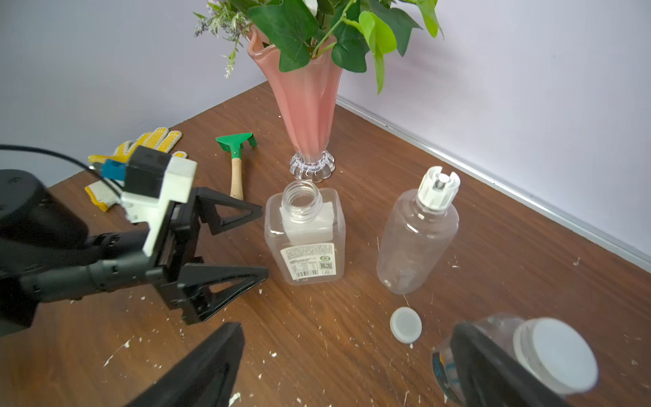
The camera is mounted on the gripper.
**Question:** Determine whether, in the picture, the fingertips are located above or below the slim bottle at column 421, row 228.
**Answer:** below

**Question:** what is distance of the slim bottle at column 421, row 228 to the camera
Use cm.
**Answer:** about 23.5 cm

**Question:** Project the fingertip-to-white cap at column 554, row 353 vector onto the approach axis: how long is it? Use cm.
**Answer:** about 3.5 cm

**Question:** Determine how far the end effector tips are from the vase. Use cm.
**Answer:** about 29.0 cm

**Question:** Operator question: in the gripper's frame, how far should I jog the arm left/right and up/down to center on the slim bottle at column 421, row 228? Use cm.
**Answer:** right: 8.6 cm / down: 3.7 cm

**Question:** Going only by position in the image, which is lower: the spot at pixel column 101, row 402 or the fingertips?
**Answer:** the spot at pixel column 101, row 402

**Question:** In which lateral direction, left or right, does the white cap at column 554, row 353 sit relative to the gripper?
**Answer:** right

